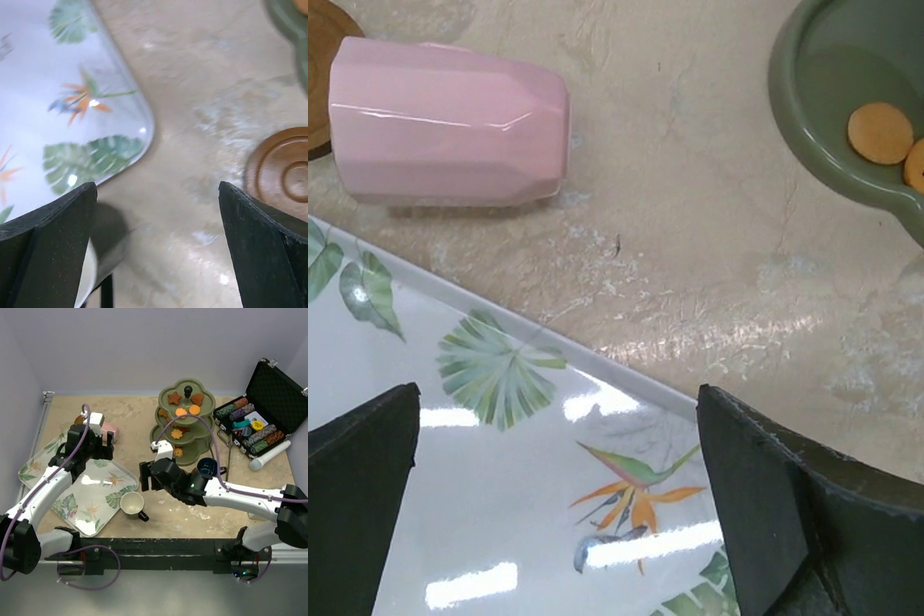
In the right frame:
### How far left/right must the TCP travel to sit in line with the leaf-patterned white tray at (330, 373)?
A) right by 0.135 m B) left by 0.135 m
B) left by 0.135 m

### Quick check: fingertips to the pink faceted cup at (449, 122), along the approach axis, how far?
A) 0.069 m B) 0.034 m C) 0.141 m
C) 0.141 m

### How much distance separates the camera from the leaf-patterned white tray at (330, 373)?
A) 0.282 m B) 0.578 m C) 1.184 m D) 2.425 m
A) 0.282 m

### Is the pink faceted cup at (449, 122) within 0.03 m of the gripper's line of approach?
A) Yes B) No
B) No

